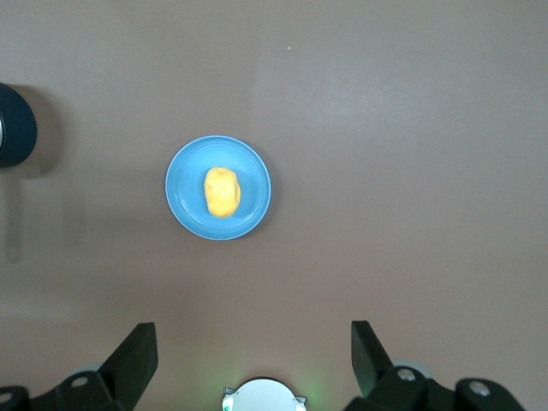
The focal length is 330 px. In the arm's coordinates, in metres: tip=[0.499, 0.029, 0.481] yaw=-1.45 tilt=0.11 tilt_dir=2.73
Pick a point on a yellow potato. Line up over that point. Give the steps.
Yellow potato: at (221, 187)
Where the gripper would land: (281, 186)
Offset right in the picture ≈ -0.104 m
Offset up in the picture ≈ 0.006 m
Picture right, in the arm's axes = (cos(yaw), sin(yaw)) = (cos(-1.45), sin(-1.45)) = (0.121, -0.993)
Picture up, in the arm's axes = (-sin(yaw), cos(yaw)) = (0.993, 0.121)
Move = offset right × picture right + offset up × picture up = -0.104 × (0.121, -0.993) + 0.006 × (0.993, 0.121) = (-0.007, 0.104) m
Target = tip + move = (0.499, 0.029) + (-0.007, 0.104) = (0.492, 0.133) m
Length of the move = √((-0.007)² + 0.104²) = 0.104 m
Lined up to begin with (within 0.02 m)? 0.104 ≥ 0.02, so no
